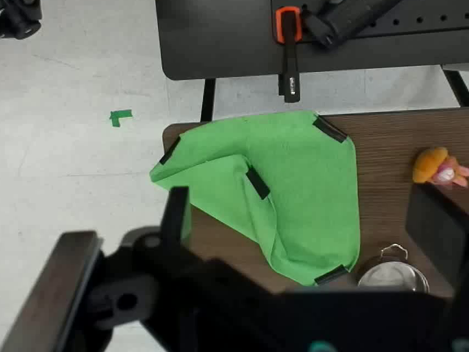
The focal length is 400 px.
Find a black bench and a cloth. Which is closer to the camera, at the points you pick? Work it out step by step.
Black bench: at (222, 28), depth ≈ 48.8 cm
Cloth: at (310, 193), depth ≈ 56.9 cm
Comparison: 48.8 < 56.9
Closer to the camera: black bench
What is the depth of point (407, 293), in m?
0.096
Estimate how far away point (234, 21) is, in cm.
48.4
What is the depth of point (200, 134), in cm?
57.2
